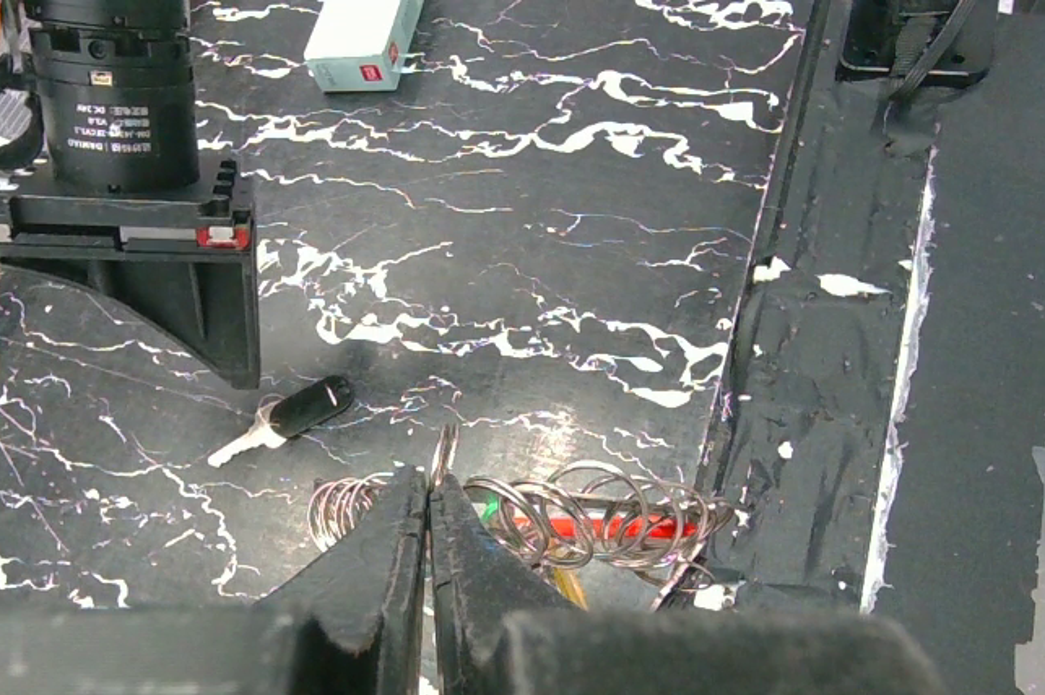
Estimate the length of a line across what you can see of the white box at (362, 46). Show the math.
True span ≈ 6.6 cm
Endpoints: (307, 46), (408, 46)
Span in the image = 408 − 307 = 101 px
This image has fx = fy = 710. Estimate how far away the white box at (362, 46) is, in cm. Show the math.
Depth = focal length × true span / span in the image = 710 × 6.6 / 101 = 46.4 cm
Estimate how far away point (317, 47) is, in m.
0.45
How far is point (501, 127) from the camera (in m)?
0.43
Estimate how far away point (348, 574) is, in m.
0.09
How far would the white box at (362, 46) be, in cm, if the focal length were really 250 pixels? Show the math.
Depth = focal length × true span / span in the image = 250 × 6.6 / 101 = 16.3 cm
